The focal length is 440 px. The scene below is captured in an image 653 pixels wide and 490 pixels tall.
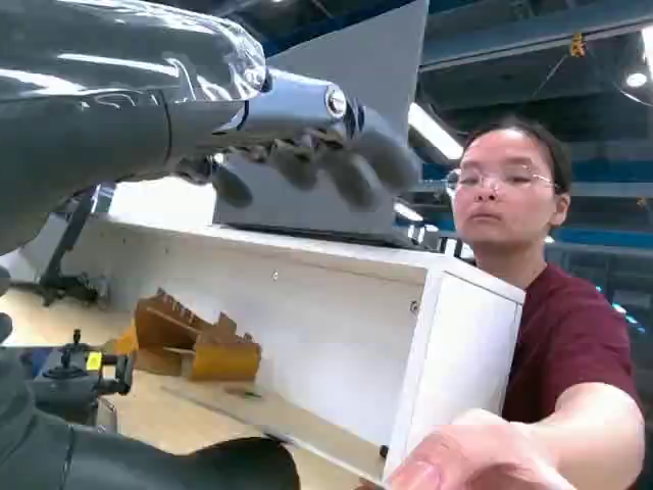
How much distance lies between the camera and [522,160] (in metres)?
0.596

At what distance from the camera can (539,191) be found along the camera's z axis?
59.7 cm

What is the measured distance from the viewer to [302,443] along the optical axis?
1.704 ft

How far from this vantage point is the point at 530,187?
0.596m
